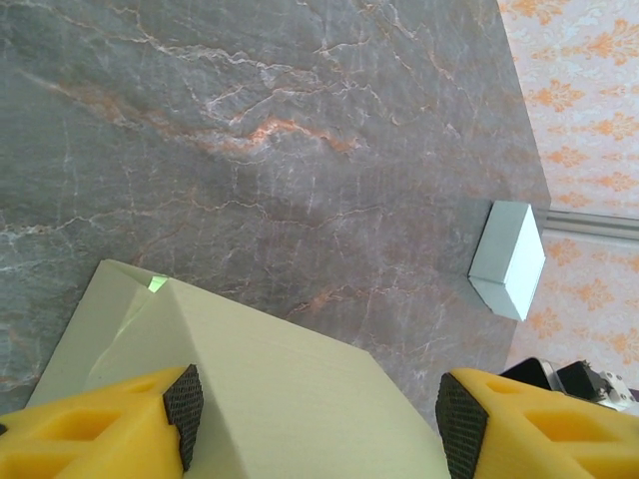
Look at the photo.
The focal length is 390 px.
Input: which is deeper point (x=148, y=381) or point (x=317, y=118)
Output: Point (x=317, y=118).
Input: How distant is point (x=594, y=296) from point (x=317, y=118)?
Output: About 693 mm.
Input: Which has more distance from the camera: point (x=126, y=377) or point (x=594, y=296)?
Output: Point (x=594, y=296).
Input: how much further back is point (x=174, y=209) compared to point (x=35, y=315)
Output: About 33 mm.
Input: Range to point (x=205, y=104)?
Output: About 172 mm.
